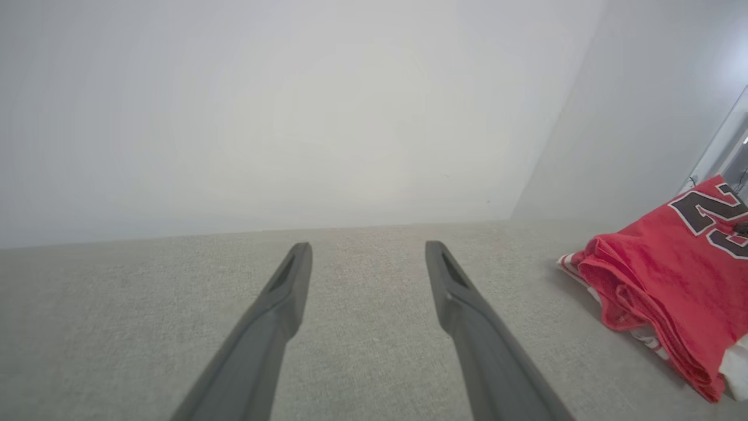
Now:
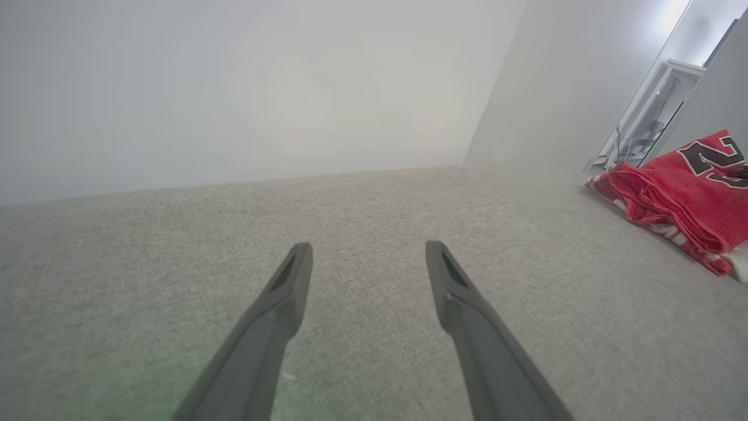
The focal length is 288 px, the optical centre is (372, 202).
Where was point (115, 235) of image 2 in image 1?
[282, 258]
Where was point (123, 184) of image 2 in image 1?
[255, 220]
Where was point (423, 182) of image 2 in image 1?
[465, 236]
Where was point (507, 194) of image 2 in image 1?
[533, 250]
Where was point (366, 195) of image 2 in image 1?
[423, 244]
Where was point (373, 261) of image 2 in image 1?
[425, 288]
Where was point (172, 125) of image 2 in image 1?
[291, 182]
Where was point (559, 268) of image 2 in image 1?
[557, 308]
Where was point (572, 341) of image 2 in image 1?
[550, 353]
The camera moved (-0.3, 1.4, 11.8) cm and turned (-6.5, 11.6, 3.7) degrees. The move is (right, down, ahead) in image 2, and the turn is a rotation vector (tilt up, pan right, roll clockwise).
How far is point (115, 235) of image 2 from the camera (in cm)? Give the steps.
In image 1: (282, 258)
Lens distortion: too large to triangulate
Depth ≈ 15.4 cm
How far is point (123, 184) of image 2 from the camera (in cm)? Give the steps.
In image 1: (255, 220)
Lens distortion: too large to triangulate
Depth ≈ 33.3 cm
